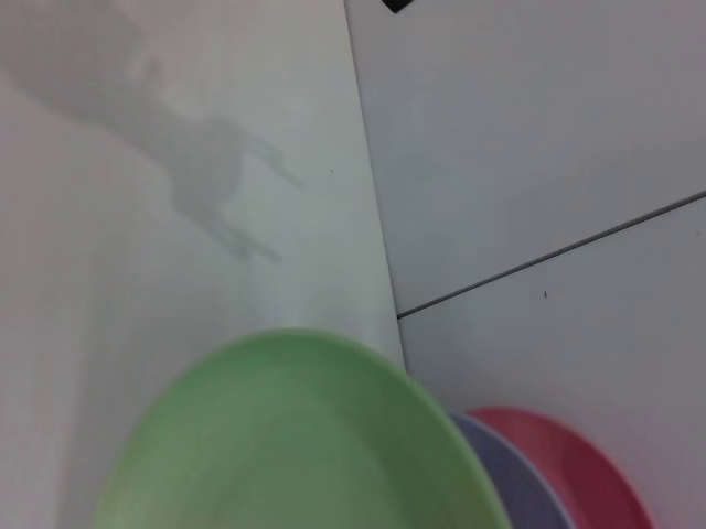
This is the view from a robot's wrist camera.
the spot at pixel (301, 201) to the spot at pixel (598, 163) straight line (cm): 22.0
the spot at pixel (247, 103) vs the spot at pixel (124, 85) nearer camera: spot at pixel (124, 85)
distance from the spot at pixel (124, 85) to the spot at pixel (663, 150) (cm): 34.3
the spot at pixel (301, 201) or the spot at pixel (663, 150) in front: spot at pixel (663, 150)
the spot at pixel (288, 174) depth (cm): 52.6
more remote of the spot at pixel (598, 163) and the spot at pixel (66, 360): spot at pixel (598, 163)
